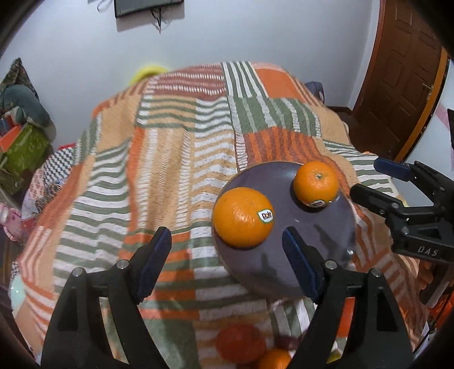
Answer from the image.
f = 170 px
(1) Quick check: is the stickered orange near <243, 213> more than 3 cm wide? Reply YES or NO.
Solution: YES
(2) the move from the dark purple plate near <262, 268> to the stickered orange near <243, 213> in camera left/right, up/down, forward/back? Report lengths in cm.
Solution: Left: 2.4 cm, up: 6.6 cm, back: 1.0 cm
